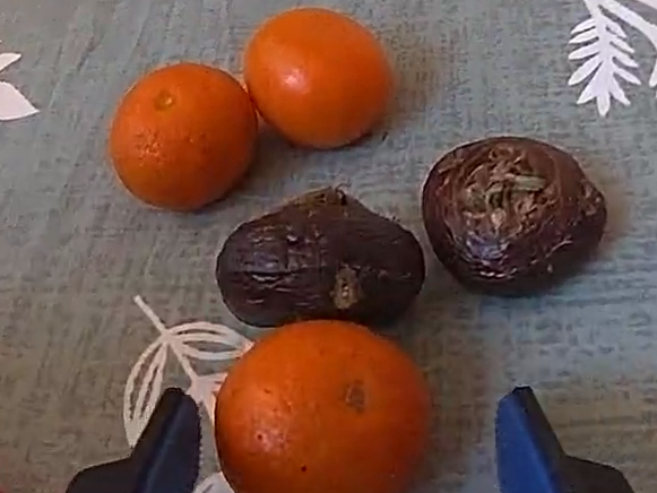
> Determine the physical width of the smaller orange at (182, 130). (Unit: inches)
1.5 inches
